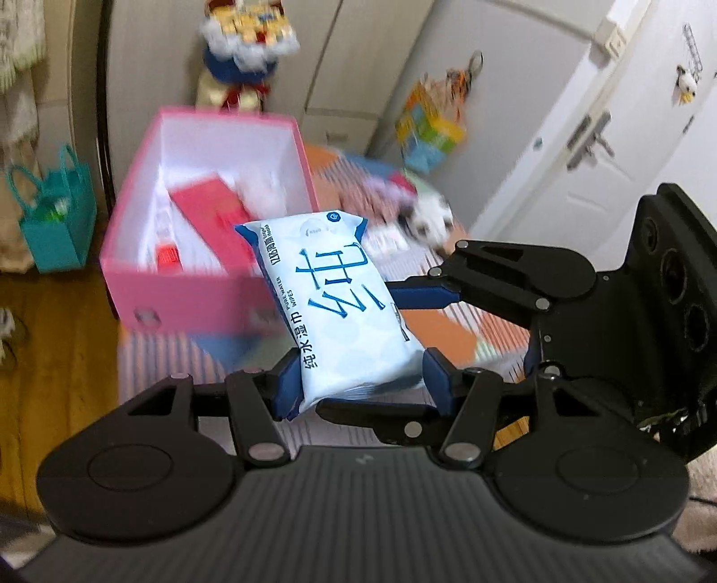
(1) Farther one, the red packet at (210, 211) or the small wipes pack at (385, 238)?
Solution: small wipes pack
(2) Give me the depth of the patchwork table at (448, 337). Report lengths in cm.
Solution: 44.2
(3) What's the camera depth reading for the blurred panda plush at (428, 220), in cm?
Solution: 51.4
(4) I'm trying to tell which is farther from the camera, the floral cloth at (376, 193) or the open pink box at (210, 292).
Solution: floral cloth
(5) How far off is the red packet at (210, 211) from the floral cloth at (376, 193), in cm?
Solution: 27.0
